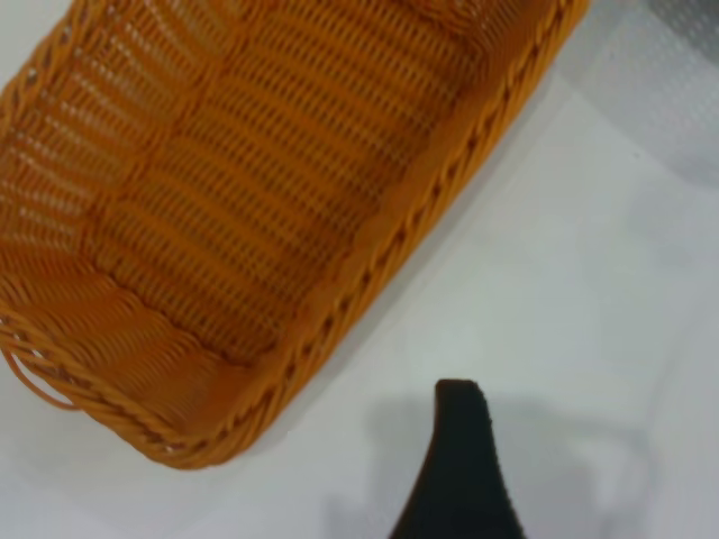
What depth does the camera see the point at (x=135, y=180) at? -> 41.6 centimetres
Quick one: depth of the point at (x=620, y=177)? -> 40.6 centimetres
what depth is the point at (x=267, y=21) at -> 42.4 centimetres
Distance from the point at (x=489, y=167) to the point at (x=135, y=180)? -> 21.2 centimetres
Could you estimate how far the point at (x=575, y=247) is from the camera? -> 40.2 centimetres
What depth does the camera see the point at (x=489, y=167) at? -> 41.2 centimetres
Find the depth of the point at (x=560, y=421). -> 39.4 centimetres
